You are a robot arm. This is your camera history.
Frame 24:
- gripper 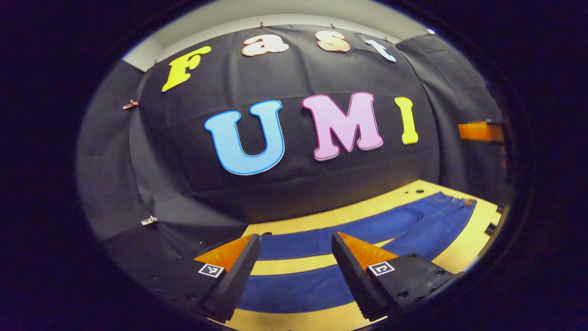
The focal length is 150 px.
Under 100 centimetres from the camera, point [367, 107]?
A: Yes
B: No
A
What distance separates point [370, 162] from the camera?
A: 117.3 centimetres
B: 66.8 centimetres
B
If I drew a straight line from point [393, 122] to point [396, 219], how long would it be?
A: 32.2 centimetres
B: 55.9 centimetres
B
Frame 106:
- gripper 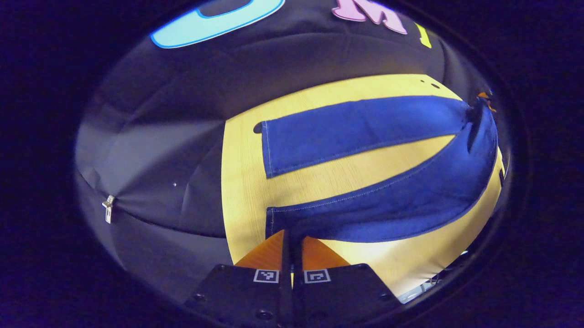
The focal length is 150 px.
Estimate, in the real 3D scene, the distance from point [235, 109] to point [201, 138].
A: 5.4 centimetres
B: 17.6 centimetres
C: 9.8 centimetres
B
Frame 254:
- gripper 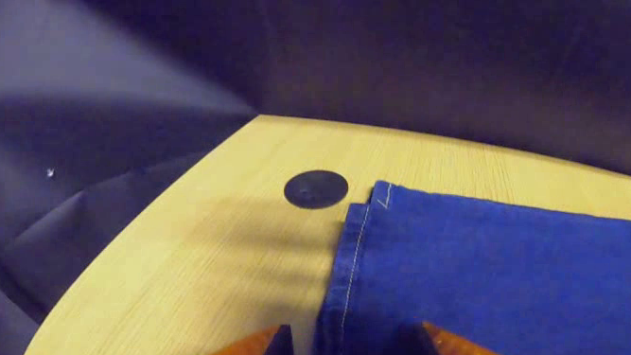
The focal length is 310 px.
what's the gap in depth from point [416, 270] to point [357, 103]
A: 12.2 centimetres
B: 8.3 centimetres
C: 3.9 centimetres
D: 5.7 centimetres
A
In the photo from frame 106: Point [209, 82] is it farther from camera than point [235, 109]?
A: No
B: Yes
A
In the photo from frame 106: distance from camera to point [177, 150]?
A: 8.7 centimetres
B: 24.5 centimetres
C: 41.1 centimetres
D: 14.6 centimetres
C
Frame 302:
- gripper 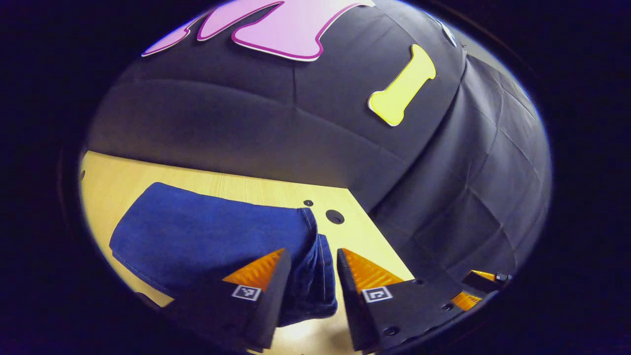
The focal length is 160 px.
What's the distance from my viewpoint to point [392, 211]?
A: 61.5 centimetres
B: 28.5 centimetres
A
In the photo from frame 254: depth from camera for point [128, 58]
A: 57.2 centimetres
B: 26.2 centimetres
B
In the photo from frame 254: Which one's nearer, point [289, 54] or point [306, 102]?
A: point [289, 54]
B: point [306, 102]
A
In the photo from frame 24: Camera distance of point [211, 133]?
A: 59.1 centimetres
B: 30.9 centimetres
A
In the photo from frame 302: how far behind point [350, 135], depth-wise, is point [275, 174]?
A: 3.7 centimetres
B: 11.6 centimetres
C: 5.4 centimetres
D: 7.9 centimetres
C
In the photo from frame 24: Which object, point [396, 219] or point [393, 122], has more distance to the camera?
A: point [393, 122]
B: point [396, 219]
A
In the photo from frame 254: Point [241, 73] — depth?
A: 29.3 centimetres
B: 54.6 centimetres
A
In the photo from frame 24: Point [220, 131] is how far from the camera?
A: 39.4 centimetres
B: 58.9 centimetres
B
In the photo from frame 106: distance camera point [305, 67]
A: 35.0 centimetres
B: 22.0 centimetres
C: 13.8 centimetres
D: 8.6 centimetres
A
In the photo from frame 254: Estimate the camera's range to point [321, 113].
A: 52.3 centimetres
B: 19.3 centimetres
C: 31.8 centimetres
C
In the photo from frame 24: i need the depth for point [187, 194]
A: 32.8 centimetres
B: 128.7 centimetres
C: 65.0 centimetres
C
